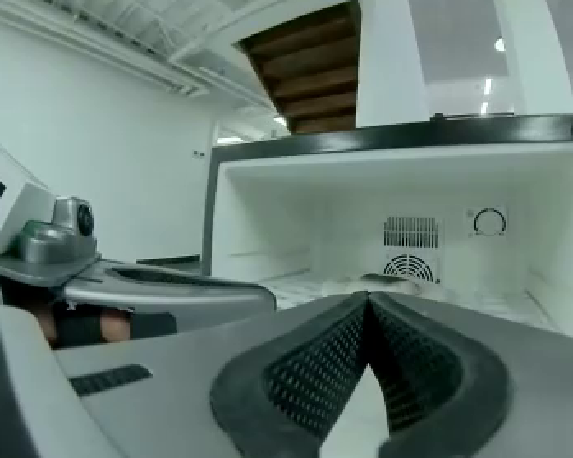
distance from camera to the spot at (237, 227) ... 0.42 meters.
lens-to-spot at (416, 274) distance ... 0.38 meters.
the spot at (201, 15) distance from lens ... 2.25 meters.
depth to the spot at (161, 174) ... 3.74 meters.
the spot at (256, 66) observed depth ... 2.72 meters.
the spot at (284, 91) distance from lens ... 2.93 meters.
the spot at (150, 89) camera distance ... 3.28 meters.
